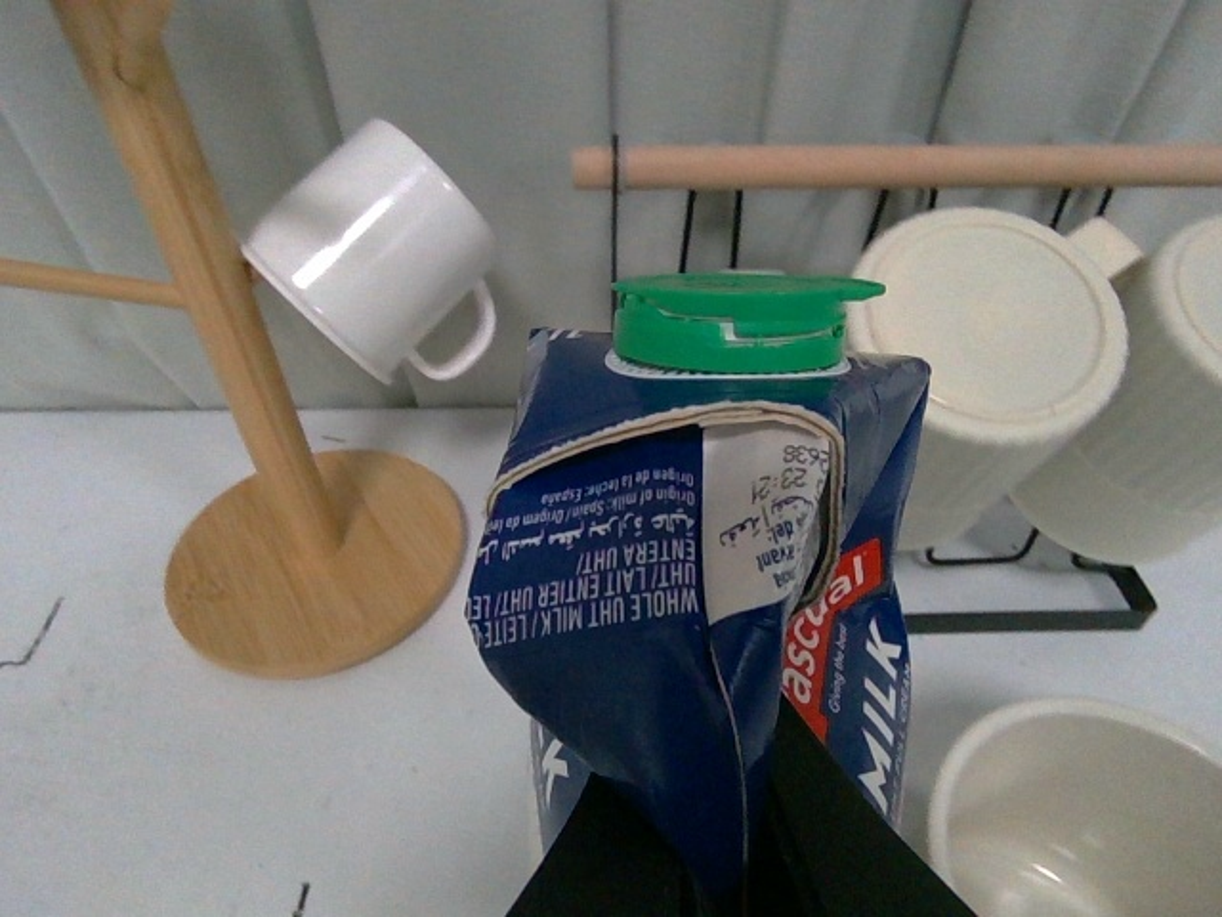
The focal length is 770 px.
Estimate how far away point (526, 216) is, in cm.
32.1
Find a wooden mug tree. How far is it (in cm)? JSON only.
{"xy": [251, 383], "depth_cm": 26.8}
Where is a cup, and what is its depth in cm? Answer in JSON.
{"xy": [1079, 824], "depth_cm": 22.7}
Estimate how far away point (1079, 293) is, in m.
0.21
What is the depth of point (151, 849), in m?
0.25
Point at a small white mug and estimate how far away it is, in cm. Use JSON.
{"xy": [373, 251], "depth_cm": 25.0}
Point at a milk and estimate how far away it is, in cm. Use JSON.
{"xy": [707, 575], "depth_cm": 6.6}
